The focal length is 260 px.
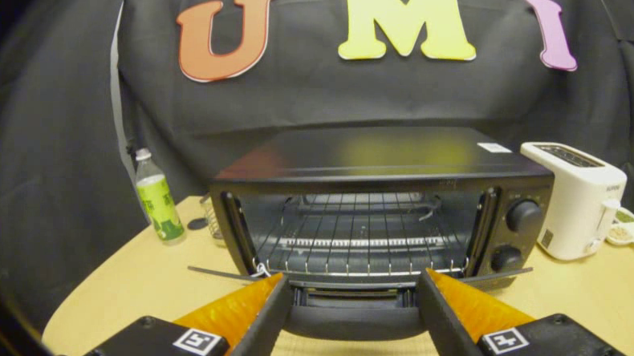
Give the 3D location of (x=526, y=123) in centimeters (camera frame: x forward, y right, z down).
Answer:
(51.4, 53.8, -17.0)

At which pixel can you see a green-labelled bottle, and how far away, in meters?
(157, 197), 0.417 meters

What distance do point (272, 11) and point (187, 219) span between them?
2.061 ft

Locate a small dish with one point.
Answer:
[629,232]

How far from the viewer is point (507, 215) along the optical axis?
0.626 feet

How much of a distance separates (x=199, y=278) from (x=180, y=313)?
87 mm

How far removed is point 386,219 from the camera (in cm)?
38.8

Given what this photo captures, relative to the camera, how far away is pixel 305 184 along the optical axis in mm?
216

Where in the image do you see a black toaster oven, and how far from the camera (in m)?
(380,204), 0.423 m

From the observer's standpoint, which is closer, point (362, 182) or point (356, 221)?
point (362, 182)

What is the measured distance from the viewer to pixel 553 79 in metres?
0.451

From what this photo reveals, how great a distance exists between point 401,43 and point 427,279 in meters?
0.604

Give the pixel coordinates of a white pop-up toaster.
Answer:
(577, 200)

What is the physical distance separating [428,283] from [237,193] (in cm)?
18.1

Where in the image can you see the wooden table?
(597, 292)

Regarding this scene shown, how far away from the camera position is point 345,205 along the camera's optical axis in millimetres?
434

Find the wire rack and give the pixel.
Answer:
(360, 240)

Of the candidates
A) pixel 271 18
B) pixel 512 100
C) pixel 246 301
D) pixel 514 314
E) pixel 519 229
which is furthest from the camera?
pixel 271 18

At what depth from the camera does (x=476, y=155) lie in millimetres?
229

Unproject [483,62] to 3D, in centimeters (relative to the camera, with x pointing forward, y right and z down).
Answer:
(49.2, 39.6, -33.6)

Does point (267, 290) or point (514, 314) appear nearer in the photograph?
point (514, 314)

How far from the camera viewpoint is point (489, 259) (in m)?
0.217

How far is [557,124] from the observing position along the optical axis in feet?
1.627
